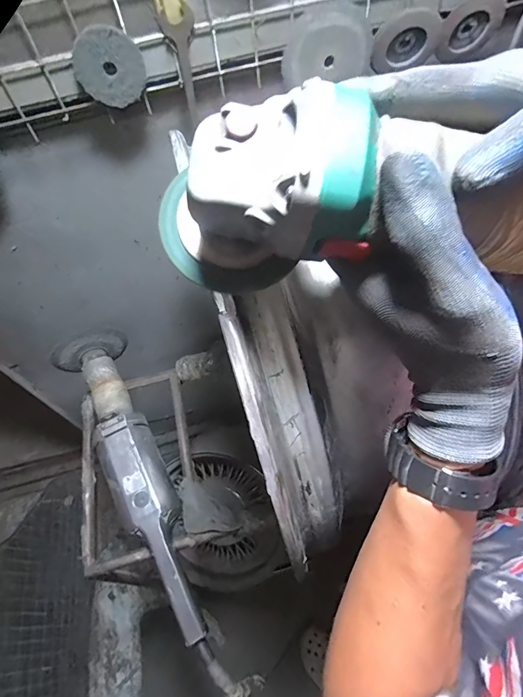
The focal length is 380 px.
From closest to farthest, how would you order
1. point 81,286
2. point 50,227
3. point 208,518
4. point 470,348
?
point 470,348, point 208,518, point 50,227, point 81,286

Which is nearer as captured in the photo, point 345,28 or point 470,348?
point 470,348

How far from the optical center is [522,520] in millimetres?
349

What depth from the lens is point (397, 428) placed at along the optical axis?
0.258 meters

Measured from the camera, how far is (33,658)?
111.5cm

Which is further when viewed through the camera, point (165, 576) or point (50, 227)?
point (50, 227)

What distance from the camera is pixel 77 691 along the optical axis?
1.072 metres

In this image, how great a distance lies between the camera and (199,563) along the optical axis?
1.002 m

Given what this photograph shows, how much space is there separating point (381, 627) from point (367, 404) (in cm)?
14.7

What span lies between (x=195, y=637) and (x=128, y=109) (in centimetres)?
74.0

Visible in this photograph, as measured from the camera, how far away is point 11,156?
58.0cm

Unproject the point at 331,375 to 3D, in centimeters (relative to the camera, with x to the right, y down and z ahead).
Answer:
(5.6, 2.1, 30.2)

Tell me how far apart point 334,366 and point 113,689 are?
128.8cm

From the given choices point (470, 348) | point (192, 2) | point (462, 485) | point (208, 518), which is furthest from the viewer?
point (208, 518)

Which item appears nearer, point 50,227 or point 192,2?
point 192,2

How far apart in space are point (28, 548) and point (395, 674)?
1.439 meters

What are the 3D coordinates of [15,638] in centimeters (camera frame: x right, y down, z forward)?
(-72.7, 85.6, 113.0)

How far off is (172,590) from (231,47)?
0.758m

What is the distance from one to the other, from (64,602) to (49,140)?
1282 mm

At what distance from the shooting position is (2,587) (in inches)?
46.09

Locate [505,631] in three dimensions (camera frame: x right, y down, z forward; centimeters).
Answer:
(14.0, 16.2, 21.9)

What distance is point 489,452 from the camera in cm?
20.6

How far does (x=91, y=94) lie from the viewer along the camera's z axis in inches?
19.85
